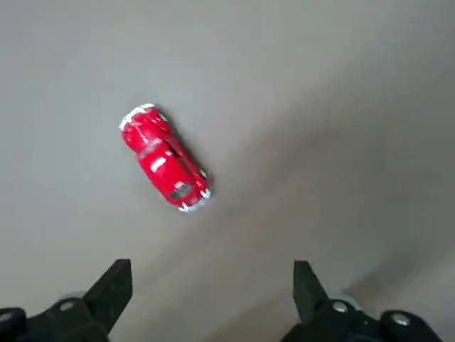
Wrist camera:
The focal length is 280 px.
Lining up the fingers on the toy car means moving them two inches left and two inches up.
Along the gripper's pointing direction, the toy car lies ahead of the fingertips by four inches.
